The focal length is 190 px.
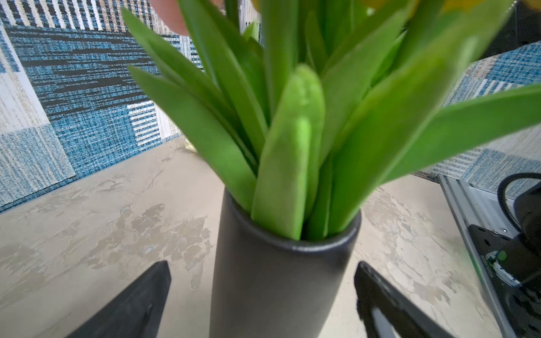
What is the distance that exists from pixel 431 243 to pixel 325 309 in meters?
0.390

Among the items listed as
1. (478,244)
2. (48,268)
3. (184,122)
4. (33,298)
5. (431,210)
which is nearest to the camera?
(184,122)

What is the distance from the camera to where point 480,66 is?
46.3 centimetres

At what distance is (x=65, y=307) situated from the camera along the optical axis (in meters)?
0.216

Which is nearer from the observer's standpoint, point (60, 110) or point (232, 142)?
point (232, 142)

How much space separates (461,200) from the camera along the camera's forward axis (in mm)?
511

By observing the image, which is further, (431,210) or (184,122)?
(431,210)

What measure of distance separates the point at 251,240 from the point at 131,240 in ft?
1.015

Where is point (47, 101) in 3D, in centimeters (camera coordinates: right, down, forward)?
(-40.9, -11.6, 32.3)

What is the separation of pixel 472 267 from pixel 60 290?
0.614m

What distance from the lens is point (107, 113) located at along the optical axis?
16.31 inches

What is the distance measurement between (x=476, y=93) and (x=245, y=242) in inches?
26.80

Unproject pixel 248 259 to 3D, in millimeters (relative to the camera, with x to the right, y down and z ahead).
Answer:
(-10, 36, 83)

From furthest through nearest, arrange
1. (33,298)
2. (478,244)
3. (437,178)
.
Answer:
(437,178), (478,244), (33,298)

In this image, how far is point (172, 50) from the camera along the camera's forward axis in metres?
0.067

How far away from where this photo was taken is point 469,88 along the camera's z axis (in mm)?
489

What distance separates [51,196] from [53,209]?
0.039 m

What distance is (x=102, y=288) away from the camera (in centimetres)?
23.7

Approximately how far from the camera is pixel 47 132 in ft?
1.101

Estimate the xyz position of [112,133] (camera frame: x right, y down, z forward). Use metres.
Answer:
(-0.380, -0.080, 0.435)

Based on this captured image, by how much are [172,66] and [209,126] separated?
0.079 feet

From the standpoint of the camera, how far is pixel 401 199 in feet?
1.563

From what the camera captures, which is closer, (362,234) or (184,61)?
(184,61)
